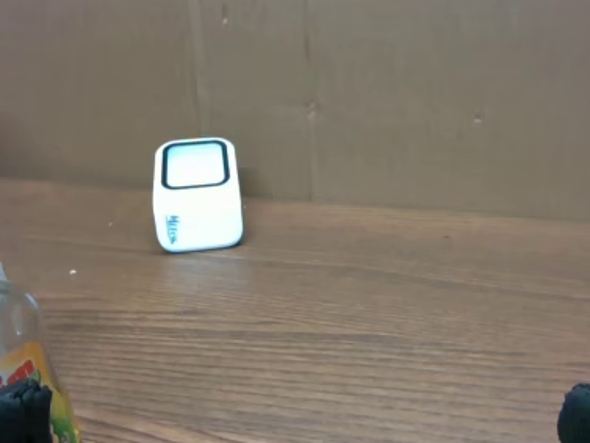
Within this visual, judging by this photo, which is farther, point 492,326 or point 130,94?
point 130,94

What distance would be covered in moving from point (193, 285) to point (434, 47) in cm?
35.4

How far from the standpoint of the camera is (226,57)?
2.015 ft

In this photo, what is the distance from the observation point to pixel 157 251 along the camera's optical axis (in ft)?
1.800

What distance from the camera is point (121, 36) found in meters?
0.643

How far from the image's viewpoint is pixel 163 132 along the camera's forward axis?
68.2 cm

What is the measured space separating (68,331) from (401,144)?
39.9 centimetres

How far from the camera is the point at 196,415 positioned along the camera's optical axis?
0.339 m

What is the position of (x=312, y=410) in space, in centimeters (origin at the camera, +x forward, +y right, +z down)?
(33.6, 1.2, 12.6)

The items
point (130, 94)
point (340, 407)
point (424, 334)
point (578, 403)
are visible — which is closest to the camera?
point (578, 403)

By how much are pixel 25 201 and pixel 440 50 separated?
0.563 m

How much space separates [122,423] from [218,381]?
0.068m

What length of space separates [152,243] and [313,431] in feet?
1.045

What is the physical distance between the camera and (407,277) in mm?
481

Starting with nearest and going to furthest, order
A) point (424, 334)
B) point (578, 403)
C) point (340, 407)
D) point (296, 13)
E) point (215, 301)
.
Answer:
point (578, 403)
point (340, 407)
point (424, 334)
point (215, 301)
point (296, 13)

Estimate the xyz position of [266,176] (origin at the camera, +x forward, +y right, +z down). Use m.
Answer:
(0.663, -0.036, -0.059)

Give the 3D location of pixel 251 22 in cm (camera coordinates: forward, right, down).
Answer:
(58.8, -5.0, -23.0)

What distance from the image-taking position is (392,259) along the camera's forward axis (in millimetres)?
513

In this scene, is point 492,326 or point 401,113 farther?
point 401,113

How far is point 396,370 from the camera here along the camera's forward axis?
1.206 ft

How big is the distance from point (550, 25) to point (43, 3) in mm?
605

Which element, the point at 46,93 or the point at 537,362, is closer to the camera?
the point at 537,362

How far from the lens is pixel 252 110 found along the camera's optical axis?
0.632m
